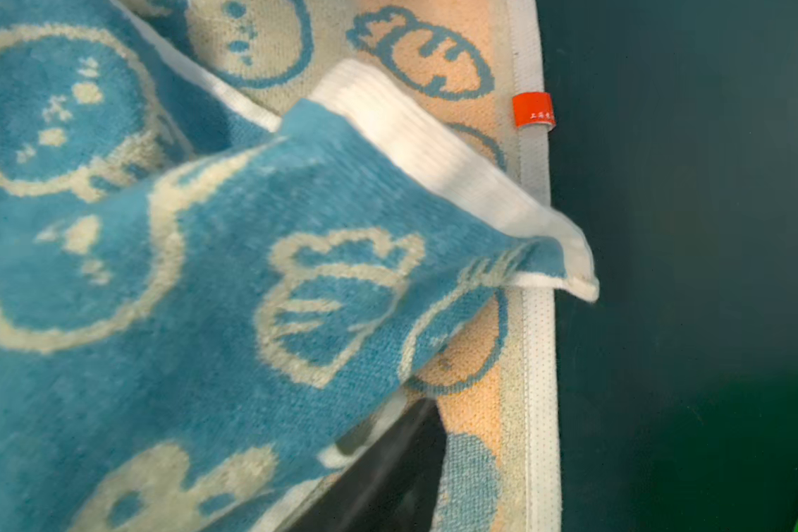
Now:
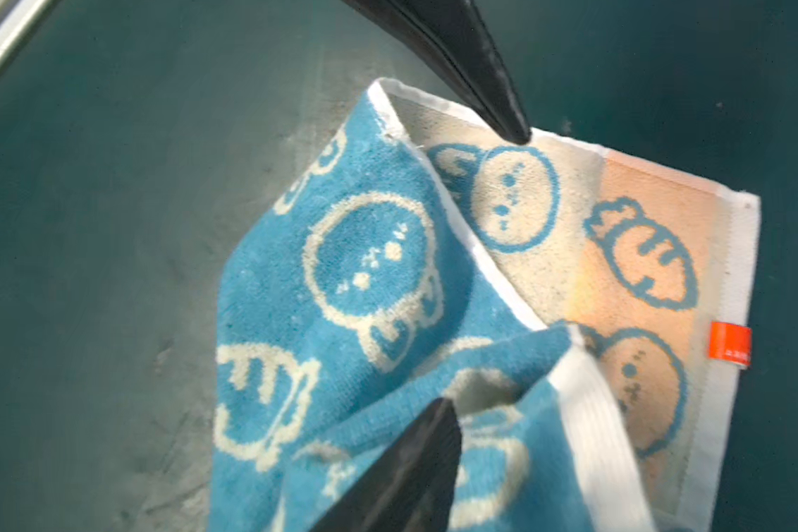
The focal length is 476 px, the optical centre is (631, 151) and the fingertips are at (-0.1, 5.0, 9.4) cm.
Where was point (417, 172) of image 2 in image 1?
out of view
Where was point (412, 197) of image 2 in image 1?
[89, 24]
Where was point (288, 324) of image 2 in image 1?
out of view
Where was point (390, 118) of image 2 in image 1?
out of view
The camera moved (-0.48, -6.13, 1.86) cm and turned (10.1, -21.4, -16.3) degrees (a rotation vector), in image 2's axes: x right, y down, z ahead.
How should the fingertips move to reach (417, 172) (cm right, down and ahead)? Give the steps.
Same point in image 1: out of view, so can't triangulate
Estimated depth ~ 19.3 cm
Right of the camera = (x - centre x) * depth / focal length = (417 - 631) * 19.3 / 476 = -8.7 cm
Down from the camera = (y - centre y) * depth / focal length = (172 - 151) * 19.3 / 476 = 0.9 cm
From the fingertips = (right, down, depth) - fingertips = (-8.7, 0.9, 19.3) - (-0.1, 5.0, 9.4) = (-8.6, -4.1, 9.9) cm
If I closed now, would that point be between the fingertips? no
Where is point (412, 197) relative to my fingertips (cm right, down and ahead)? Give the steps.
Same point in image 1: (89, 24)
Lens distortion: small
Without the rotation = (89, 24) rotated by (-10.1, 21.4, 16.3) degrees = (424, 46)
Shift in y = 46 - 197 = -151 px
Pixels from centre = 46 - 151 = -105 px
Depth = (focal length * move down - pixels from centre * move ahead) / shift = (476 * (-6.13) - (-105) * 1.86) / (-151) = (-2917.88 - (-195.3)) / (-151) = -2722.58 / (-151) = 18.0 cm
Right of the camera = (x - centre x) * depth / focal length = (412 - 631) * 18.0 / 476 = -8.3 cm
Down from the camera = (y - centre y) * depth / focal length = (197 - 151) * 18.0 / 476 = 1.7 cm
From the fingertips = (right, down, depth) - fingertips = (-8.3, 1.7, 18.0) - (-0.1, 5.0, 9.4) = (-8.2, -3.3, 8.6) cm
If I closed now, would that point be between the fingertips? no
